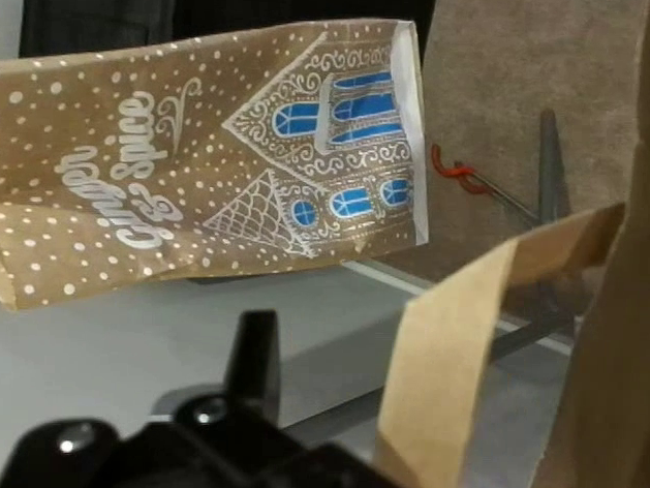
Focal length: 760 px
**Question:** In this image, which is closer: pixel x=195, y=312 or pixel x=229, y=237?
**Answer:** pixel x=229, y=237

**Question:** Which is further off, pixel x=48, y=226 or pixel x=334, y=319?
**Answer:** pixel x=334, y=319

**Question:** In three-dimensional space, how far apart are pixel x=195, y=312 and pixel x=48, y=226? Round it.
**Answer:** 107 centimetres

**Question:** how far away is pixel x=199, y=457 from the camera in this shot
Round it.
**Answer:** 11 centimetres

